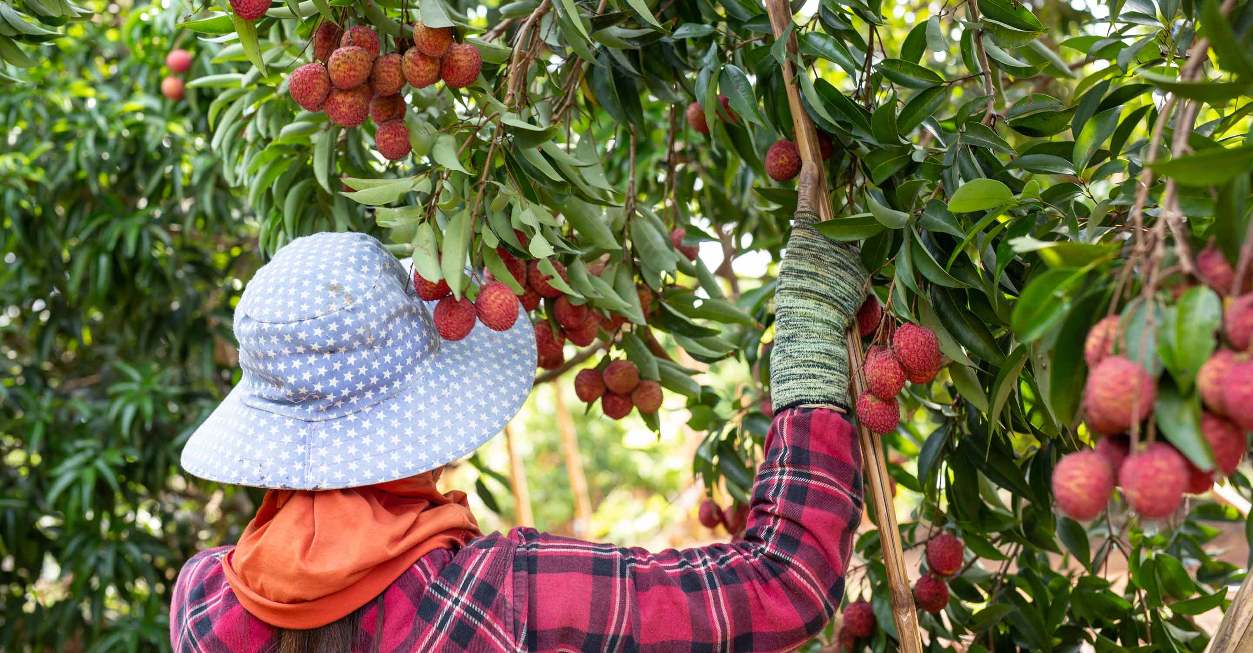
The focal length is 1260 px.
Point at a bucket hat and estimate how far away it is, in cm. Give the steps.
Pixel: (352, 376)
Edges: (192, 434), (533, 351)
Apparent size = sqrt((533 - 192)**2 + (434 - 351)**2) = 351 px
Physical size ~ 31.4 cm
Distance = focal length * physical size / apparent size = 1260 * 31.4 / 351 = 112.7 cm
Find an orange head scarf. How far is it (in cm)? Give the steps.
Pixel: (340, 545)
Edges: (232, 585), (465, 503)
Apparent size = sqrt((465 - 232)**2 + (585 - 503)**2) = 247 px
Physical size ~ 21.2 cm
Distance = focal length * physical size / apparent size = 1260 * 21.2 / 247 = 108.1 cm
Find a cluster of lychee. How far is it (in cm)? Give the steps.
Pixel: (377, 78)
Edges: (287, 90), (480, 63)
Apparent size = sqrt((480 - 287)**2 + (90 - 63)**2) = 195 px
Physical size ~ 18.5 cm
Distance = focal length * physical size / apparent size = 1260 * 18.5 / 195 = 119.5 cm
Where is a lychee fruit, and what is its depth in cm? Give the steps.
Pixel: (1118, 395)
Edges: (1095, 431), (1137, 364)
Apparent size = sqrt((1137 - 1095)**2 + (431 - 364)**2) = 79 px
Physical size ~ 4.7 cm
Distance = focal length * physical size / apparent size = 1260 * 4.7 / 79 = 75.0 cm
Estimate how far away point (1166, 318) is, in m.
0.749
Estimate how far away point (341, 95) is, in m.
1.199
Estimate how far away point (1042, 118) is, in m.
1.245
